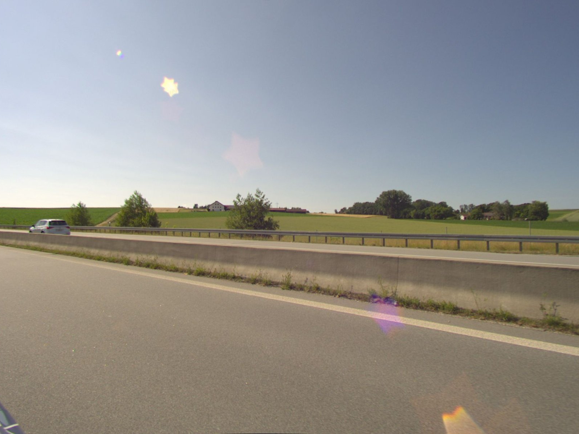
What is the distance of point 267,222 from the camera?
32.9 meters

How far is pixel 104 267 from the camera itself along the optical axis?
11259 millimetres

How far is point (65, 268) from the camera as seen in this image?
36.0 ft

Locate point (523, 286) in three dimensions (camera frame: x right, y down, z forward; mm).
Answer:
(3341, 973, 5405)

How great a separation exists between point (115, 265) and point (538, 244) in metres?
19.9

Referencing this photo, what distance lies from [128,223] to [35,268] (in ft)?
127

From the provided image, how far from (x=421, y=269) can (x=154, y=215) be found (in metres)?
43.2

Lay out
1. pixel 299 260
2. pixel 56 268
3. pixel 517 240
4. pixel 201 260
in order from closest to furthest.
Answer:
pixel 299 260, pixel 201 260, pixel 56 268, pixel 517 240

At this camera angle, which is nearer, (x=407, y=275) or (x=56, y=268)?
(x=407, y=275)

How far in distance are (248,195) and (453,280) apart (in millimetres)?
29583

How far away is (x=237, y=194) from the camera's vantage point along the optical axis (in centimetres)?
3623

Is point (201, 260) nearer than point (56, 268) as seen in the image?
Yes

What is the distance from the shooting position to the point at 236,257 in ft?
29.6

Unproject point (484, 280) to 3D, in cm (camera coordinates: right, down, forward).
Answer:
(296, 95, 571)

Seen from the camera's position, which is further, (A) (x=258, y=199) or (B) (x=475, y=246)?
(A) (x=258, y=199)

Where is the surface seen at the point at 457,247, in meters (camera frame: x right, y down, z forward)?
(9.37, 1.67, 20.90)

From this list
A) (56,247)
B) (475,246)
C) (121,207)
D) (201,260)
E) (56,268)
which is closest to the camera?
(201,260)

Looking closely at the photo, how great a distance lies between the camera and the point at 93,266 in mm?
11337

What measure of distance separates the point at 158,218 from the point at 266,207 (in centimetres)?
1981

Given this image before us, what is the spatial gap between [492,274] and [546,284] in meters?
0.65

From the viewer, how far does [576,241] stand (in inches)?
641

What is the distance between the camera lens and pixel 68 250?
15.4 meters

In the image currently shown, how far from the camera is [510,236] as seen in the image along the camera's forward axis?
58.0ft
